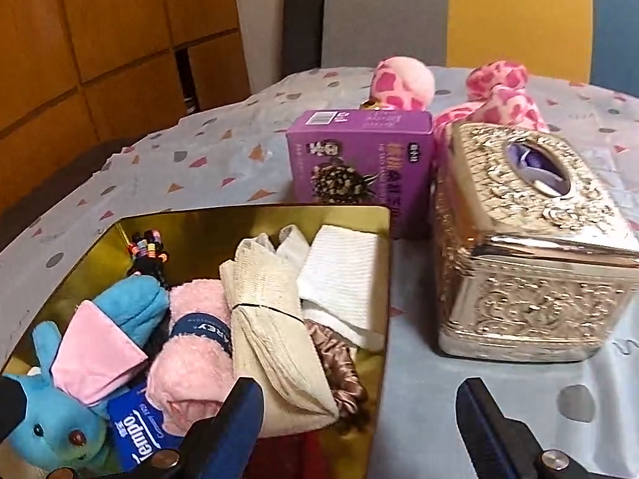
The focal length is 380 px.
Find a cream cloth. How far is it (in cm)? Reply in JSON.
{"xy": [275, 353], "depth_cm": 17.5}
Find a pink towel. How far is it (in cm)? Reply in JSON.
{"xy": [97, 358], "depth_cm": 18.7}
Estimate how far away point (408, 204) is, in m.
0.318
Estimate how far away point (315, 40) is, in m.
1.026
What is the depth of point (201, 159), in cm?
51.9
